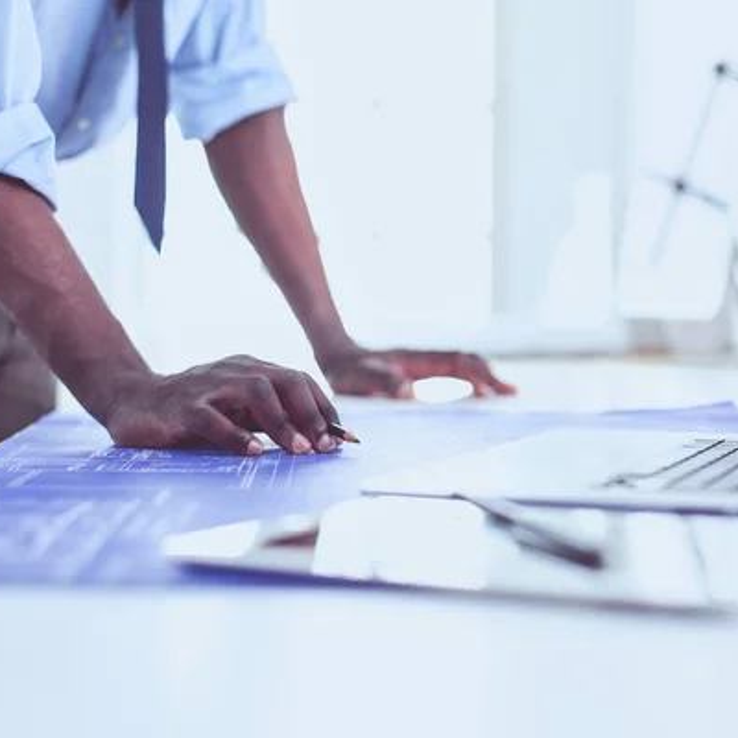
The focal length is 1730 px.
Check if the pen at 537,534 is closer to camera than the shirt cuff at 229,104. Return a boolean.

True

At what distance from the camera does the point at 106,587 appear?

100.1 cm

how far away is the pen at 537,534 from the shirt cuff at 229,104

97.1 cm

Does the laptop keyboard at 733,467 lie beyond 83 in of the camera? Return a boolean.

False

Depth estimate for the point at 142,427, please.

136.1 cm

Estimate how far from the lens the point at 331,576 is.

100.2 cm

